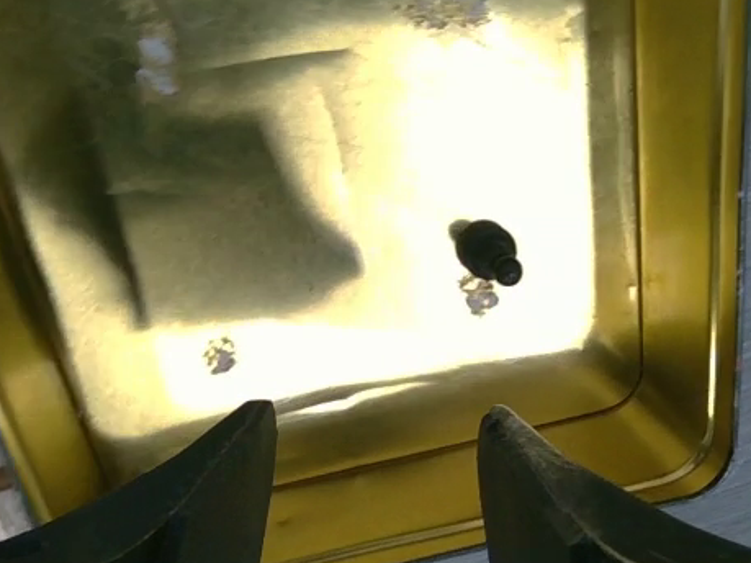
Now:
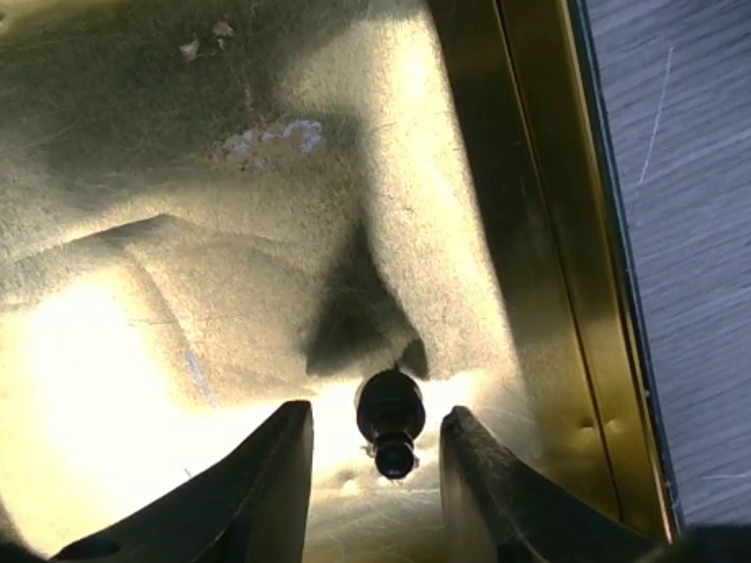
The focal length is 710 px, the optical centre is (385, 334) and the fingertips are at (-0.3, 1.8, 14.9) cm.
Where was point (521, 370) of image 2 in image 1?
[593, 228]
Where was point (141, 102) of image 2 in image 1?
out of view
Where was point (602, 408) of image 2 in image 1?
[646, 271]
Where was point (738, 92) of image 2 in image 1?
out of view
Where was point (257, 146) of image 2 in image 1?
[436, 4]
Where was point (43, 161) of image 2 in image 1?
out of view
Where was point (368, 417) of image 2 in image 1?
[469, 251]
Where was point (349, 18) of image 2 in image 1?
out of view
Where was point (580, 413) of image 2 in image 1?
[629, 273]
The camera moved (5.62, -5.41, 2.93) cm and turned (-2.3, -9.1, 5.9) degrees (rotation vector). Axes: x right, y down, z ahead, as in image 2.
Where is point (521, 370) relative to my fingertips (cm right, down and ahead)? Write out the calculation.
Match in image 1: (593, 228)
Lens distortion: small
Corrected for the turn = (593, 228) rotated by (2.3, 9.1, -5.9) degrees = (710, 163)
Shift in y = 163 - 370 = -207 px
Pixels from centre = 163 - 334 = -171 px
Depth = (focal length * move down - pixels from centre * move ahead) / shift = (710 * (-5.41) - (-171) * 2.93) / (-207) = (-3841.1 - (-501.03)) / (-207) = -3340.07 / (-207) = 16.1 cm
Right of the camera = (x - centre x) * depth / focal length = (521 - 385) * 16.1 / 710 = 3.1 cm
Down from the camera = (y - centre y) * depth / focal length = (370 - 334) * 16.1 / 710 = 0.8 cm
Offset = (right, down, depth) - fingertips = (3.1, 0.8, 16.1) - (-0.3, 1.8, 14.9) = (3.4, -1.0, 1.2) cm
Between the fingers? maybe
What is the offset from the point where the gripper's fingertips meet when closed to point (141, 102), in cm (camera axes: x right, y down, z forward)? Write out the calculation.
Match in image 1: out of view, so can't triangulate
Depth: about 13.5 cm
Right of the camera = (x - centre x) * depth / focal length = (141 - 385) * 13.5 / 710 = -4.6 cm
Down from the camera = (y - centre y) * depth / focal length = (102 - 334) * 13.5 / 710 = -4.4 cm
Offset = (right, down, depth) - fingertips = (-4.6, -4.4, 13.5) - (-0.3, 1.8, 14.9) = (-4.3, -6.2, -1.4) cm
Between the fingers? no
